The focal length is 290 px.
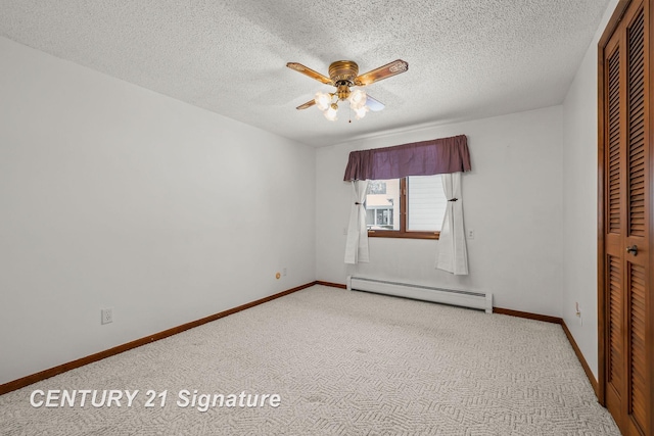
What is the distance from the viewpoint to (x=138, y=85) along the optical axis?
8.92 ft

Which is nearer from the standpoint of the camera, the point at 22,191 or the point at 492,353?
the point at 22,191

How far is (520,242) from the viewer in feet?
11.3

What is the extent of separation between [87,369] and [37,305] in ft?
2.00

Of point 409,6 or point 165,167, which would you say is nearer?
point 409,6

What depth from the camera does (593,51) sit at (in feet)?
6.63

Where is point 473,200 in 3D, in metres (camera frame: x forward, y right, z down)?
(3.74, 1.88, -0.22)

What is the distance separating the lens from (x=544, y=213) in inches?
130

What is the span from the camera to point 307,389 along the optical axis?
201 centimetres

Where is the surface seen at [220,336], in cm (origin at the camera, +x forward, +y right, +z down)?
(292, -107, 119)

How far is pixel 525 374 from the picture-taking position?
2.17 m

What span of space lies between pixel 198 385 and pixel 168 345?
881 mm

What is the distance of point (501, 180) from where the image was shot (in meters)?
3.56

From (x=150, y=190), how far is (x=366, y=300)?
2999 millimetres

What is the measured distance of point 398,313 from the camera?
358 cm

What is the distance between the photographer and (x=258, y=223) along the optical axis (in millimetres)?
4023

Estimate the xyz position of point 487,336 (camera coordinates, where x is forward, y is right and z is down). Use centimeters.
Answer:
(288, 159, 117)

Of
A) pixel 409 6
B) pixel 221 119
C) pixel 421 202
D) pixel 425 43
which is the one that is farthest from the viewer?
pixel 421 202

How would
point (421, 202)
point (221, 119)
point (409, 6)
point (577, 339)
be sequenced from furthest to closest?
1. point (421, 202)
2. point (221, 119)
3. point (577, 339)
4. point (409, 6)

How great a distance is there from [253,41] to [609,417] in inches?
127

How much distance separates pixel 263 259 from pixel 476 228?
2869mm

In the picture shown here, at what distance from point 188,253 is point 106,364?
1.17 m

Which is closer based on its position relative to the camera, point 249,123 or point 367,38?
point 367,38
